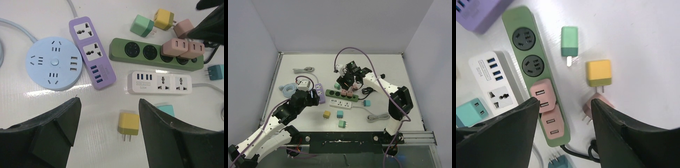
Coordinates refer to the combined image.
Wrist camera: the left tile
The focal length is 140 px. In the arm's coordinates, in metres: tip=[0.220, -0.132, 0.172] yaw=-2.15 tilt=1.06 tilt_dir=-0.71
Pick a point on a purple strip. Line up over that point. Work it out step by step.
Purple strip: at (93, 52)
Going straight down, the gripper lands at: (95, 103)
Offset right in the picture ≈ -0.010 m
Offset up in the picture ≈ 0.106 m
Picture right, in the arm's axes = (cos(yaw), sin(yaw)) = (cos(-2.15), sin(-2.15)) = (-0.547, -0.837)
Picture up, in the arm's axes = (-sin(yaw), cos(yaw)) = (0.837, -0.547)
Move = offset right * picture right + offset up * picture up = -0.010 * (-0.547, -0.837) + 0.106 * (0.837, -0.547) = (0.094, -0.050) m
New position = tip + move = (0.220, -0.132) + (0.094, -0.050) = (0.314, -0.182) m
Length of the move = sqrt(0.094^2 + (-0.050)^2) = 0.106 m
Lined up to begin with (within 0.02 m)? 0.106 >= 0.02, so no
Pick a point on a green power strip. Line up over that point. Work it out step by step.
Green power strip: at (139, 52)
Going straight down, the gripper lands at: (95, 103)
Offset right in the picture ≈ 0.097 m
Offset up in the picture ≈ 0.117 m
Picture right, in the arm's axes = (cos(yaw), sin(yaw)) = (cos(-2.15), sin(-2.15)) = (-0.547, -0.837)
Picture up, in the arm's axes = (-sin(yaw), cos(yaw)) = (0.837, -0.547)
Move = offset right * picture right + offset up * picture up = 0.097 * (-0.547, -0.837) + 0.117 * (0.837, -0.547) = (0.045, -0.145) m
New position = tip + move = (0.220, -0.132) + (0.045, -0.145) = (0.265, -0.277) m
Length of the move = sqrt(0.045^2 + (-0.145)^2) = 0.152 m
Lined up to begin with (within 0.02 m)? 0.152 >= 0.02, so no
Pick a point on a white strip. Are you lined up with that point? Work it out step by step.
White strip: at (159, 82)
Going straight down, the gripper lands at: (95, 103)
Offset right in the picture ≈ 0.144 m
Offset up in the picture ≈ 0.048 m
Picture right, in the arm's axes = (cos(yaw), sin(yaw)) = (cos(-2.15), sin(-2.15)) = (-0.547, -0.837)
Picture up, in the arm's axes = (-sin(yaw), cos(yaw)) = (0.837, -0.547)
Move = offset right * picture right + offset up * picture up = 0.144 * (-0.547, -0.837) + 0.048 * (0.837, -0.547) = (-0.039, -0.147) m
New position = tip + move = (0.220, -0.132) + (-0.039, -0.147) = (0.181, -0.279) m
Length of the move = sqrt((-0.039)^2 + (-0.147)^2) = 0.152 m
Lined up (within 0.02 m)? 0.152 >= 0.02, so no
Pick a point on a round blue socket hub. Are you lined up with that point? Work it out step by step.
Round blue socket hub: at (54, 65)
Going straight down, the gripper lands at: (95, 103)
Offset right in the picture ≈ -0.085 m
Offset up in the picture ≈ 0.072 m
Picture right, in the arm's axes = (cos(yaw), sin(yaw)) = (cos(-2.15), sin(-2.15)) = (-0.547, -0.837)
Picture up, in the arm's axes = (-sin(yaw), cos(yaw)) = (0.837, -0.547)
Move = offset right * picture right + offset up * picture up = -0.085 * (-0.547, -0.837) + 0.072 * (0.837, -0.547) = (0.107, 0.032) m
New position = tip + move = (0.220, -0.132) + (0.107, 0.032) = (0.327, -0.100) m
Length of the move = sqrt(0.107^2 + 0.032^2) = 0.112 m
Lined up (within 0.02 m)? 0.112 >= 0.02, so no
